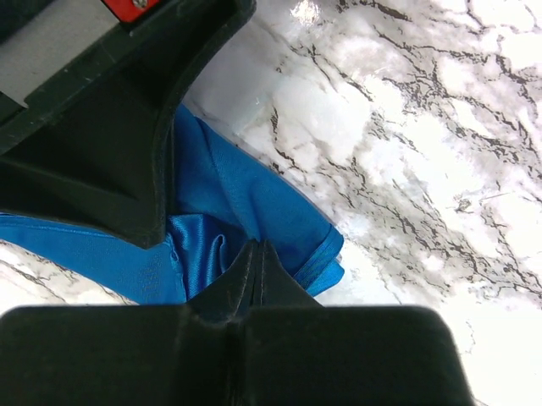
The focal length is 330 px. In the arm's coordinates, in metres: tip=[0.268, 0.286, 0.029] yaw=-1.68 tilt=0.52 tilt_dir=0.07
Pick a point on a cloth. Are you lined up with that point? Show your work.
Cloth: pixel (234, 202)
Going straight down, the gripper lands at: (263, 234)
Offset right in the image ≈ -0.010 m
Offset up in the image ≈ 0.021 m
Image right, in the arm's axes = (cos(yaw), sin(yaw)) = (cos(-1.68), sin(-1.68)) = (-0.109, -0.994)
Image up, in the arm's axes = (-sin(yaw), cos(yaw)) = (0.994, -0.109)
Move = offset right · image right + offset up · image up = -0.010 · (-0.109, -0.994) + 0.021 · (0.994, -0.109) = (0.022, 0.008) m
New position = tip + move = (0.268, 0.286) + (0.022, 0.008) = (0.290, 0.294) m
Length of the move = √(0.022² + 0.008²) = 0.023 m
Lined up (within 0.02 m)? 0.023 ≥ 0.02, so no
